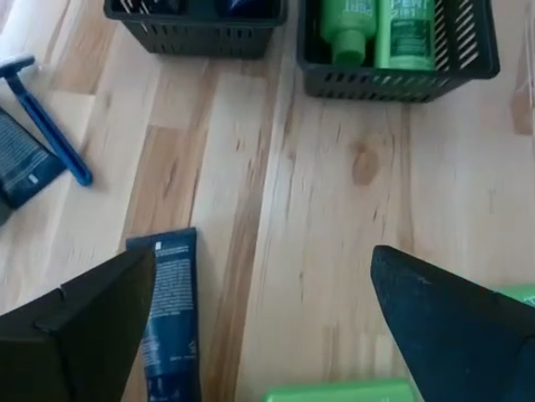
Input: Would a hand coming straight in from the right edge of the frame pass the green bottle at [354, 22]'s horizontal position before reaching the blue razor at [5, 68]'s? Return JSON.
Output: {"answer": "yes"}
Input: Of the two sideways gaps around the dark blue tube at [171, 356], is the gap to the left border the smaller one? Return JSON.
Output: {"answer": "yes"}
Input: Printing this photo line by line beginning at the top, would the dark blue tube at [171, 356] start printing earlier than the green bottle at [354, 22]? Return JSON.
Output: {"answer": "no"}
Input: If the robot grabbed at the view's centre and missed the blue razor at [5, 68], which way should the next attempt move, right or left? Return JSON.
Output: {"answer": "left"}
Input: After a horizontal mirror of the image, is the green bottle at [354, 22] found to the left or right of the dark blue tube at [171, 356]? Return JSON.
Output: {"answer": "left"}
